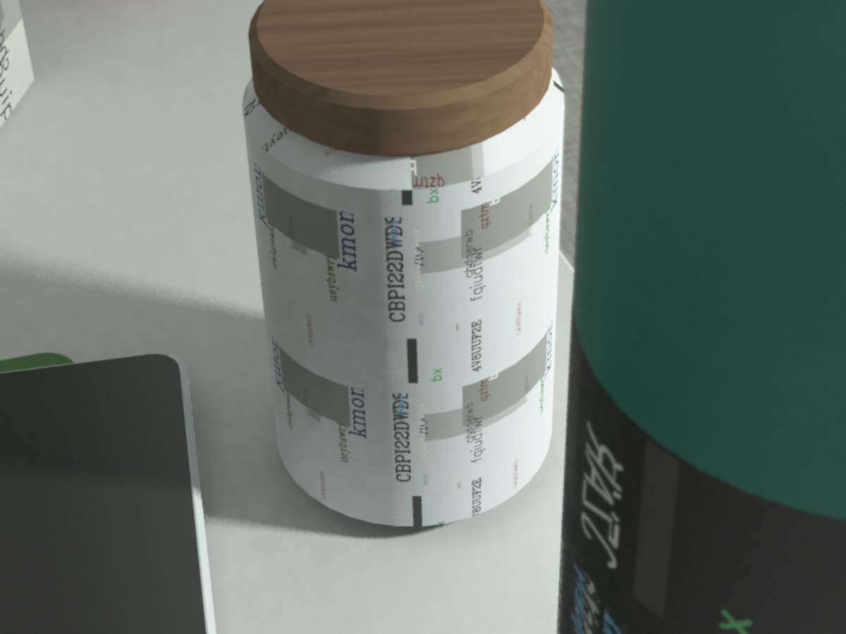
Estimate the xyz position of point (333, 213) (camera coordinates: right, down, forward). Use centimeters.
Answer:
(-1.9, -2.2, 36.5)

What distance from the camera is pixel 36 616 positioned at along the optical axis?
397 millimetres

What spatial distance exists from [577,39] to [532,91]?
4.754 ft

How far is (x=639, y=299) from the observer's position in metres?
0.22

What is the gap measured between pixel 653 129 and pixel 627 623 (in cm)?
8.8

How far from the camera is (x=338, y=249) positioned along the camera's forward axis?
371mm

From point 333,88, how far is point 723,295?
16.0 cm

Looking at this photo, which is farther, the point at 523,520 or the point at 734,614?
the point at 523,520

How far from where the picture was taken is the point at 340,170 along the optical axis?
35.9cm

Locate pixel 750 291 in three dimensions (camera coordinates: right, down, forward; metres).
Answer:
(0.039, -0.003, 0.204)

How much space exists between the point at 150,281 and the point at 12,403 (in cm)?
7.1

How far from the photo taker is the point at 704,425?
22.2cm

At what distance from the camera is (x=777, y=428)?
0.21m

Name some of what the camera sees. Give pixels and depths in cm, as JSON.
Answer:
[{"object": "jar", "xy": [407, 247], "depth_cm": 36.7}]

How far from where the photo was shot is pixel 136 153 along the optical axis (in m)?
0.56

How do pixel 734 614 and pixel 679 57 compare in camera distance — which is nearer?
pixel 679 57

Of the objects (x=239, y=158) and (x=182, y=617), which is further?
(x=239, y=158)

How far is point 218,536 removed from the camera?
430 mm
